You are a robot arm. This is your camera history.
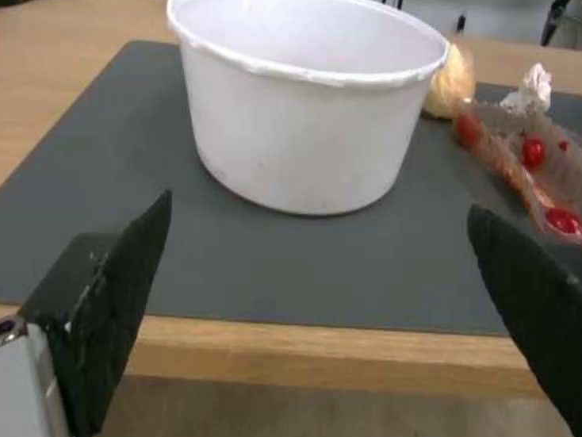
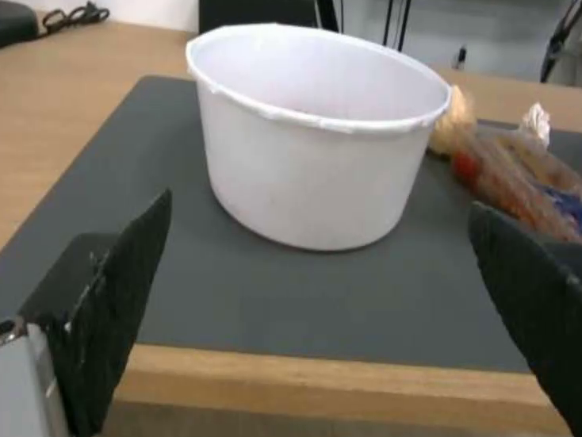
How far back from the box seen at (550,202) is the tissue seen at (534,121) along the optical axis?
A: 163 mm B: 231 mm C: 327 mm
A
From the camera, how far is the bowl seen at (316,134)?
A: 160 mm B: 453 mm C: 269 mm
C
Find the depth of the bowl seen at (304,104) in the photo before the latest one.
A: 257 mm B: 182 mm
A
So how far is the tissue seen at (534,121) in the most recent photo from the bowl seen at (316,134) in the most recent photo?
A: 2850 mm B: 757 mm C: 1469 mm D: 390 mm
D
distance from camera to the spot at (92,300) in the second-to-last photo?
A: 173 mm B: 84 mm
B
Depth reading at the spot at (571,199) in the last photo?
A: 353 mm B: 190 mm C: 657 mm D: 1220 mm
A
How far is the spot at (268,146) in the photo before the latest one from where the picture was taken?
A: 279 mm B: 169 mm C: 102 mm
A
